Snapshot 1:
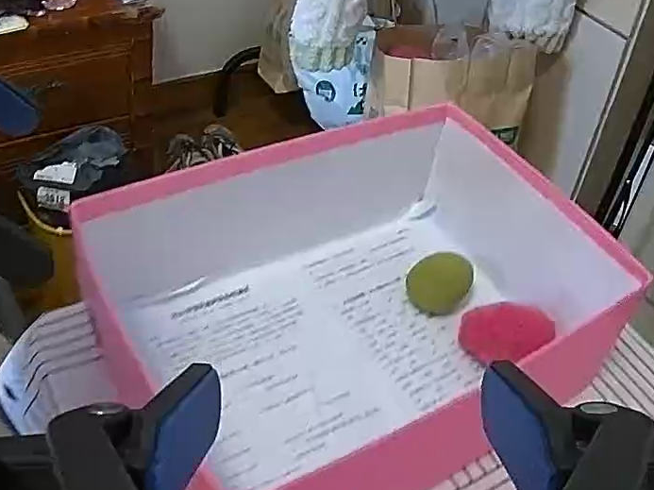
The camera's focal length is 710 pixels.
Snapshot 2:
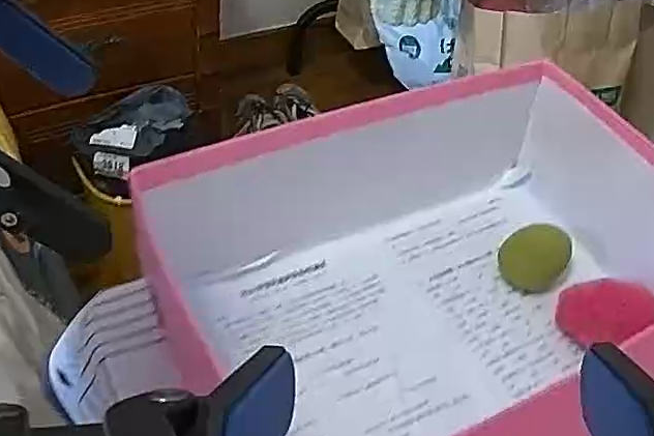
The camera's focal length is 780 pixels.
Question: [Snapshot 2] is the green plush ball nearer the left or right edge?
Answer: Right.

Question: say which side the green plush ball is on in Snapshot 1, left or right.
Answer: Right.

